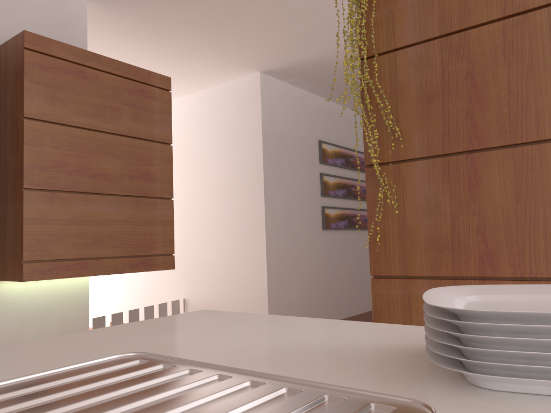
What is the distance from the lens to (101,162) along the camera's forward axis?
2.57 meters

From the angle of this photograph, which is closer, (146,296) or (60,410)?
(60,410)

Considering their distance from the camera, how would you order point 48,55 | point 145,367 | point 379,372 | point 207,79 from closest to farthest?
point 379,372, point 145,367, point 48,55, point 207,79

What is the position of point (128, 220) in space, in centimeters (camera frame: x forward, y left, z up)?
(267, 82, -8)

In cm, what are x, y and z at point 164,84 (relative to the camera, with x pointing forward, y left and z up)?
(296, 69, 76)

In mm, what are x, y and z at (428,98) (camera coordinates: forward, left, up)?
(1610, -515, 366)

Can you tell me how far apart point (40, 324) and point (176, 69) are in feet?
8.12

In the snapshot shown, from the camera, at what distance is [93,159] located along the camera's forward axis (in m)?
2.53

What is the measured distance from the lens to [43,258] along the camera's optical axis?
7.47 feet

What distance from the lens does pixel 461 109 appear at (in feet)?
5.06

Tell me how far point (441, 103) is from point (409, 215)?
15.3 inches

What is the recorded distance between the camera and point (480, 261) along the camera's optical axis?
1.49 meters

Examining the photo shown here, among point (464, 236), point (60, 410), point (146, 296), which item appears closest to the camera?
point (60, 410)

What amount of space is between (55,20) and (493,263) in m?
2.70

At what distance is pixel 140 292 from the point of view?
17.3 ft

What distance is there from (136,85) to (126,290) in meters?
3.24

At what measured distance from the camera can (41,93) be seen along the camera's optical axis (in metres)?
2.33

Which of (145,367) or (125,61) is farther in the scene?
(125,61)

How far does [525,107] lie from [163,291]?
426cm

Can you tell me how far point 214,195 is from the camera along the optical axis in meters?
4.62

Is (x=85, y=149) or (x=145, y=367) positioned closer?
(x=145, y=367)

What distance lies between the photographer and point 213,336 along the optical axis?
69 cm

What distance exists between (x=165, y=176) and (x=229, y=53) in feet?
4.89
